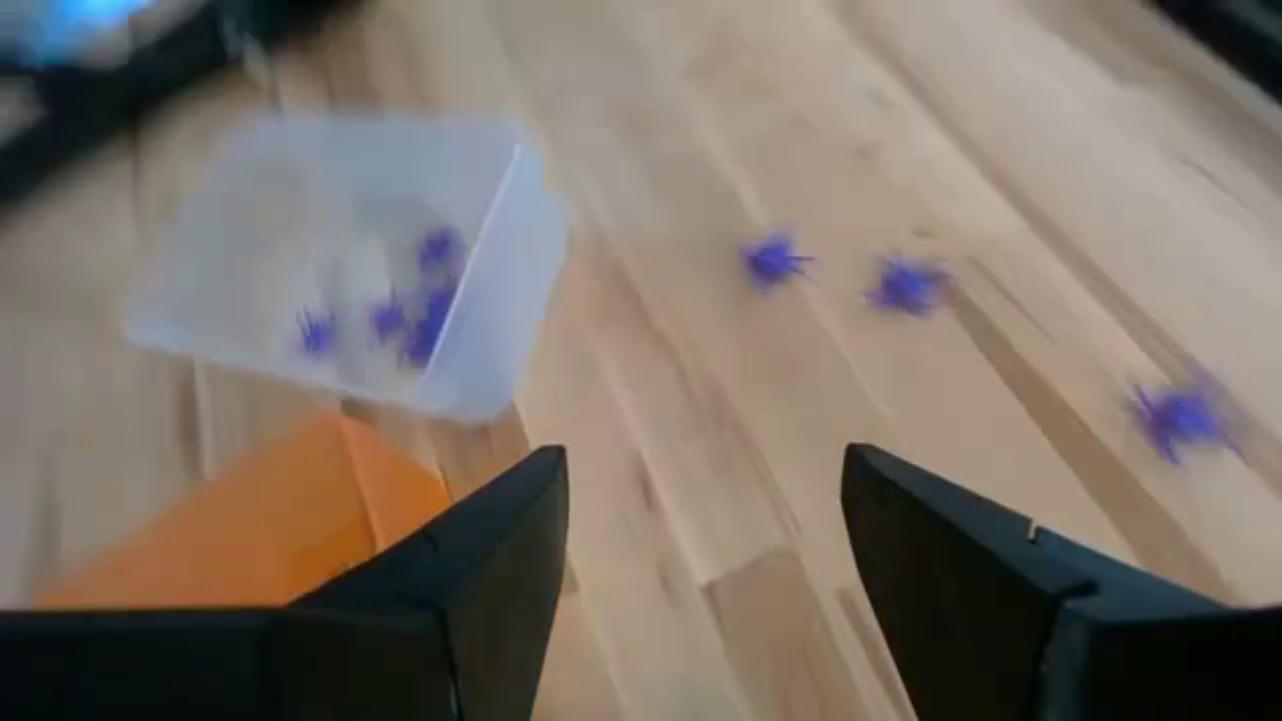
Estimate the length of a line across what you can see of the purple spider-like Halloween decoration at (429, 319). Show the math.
Physical size ≈ 4.1 cm
Edges: (411, 365), (442, 289)
Size in the image = √((442 − 411)² + (365 − 289)²) = 82 px
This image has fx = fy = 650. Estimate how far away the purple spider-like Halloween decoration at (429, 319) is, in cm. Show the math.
Distance from the camera = focal length × physical size / size in the image = 650 × 4.1 / 82 = 32.5 cm
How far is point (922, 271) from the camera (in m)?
0.260
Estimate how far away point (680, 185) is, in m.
0.310
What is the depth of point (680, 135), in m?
0.320
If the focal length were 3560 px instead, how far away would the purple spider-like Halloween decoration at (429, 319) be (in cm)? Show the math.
Distance from the camera = focal length × physical size / size in the image = 3560 × 4.1 / 82 = 178.0 cm
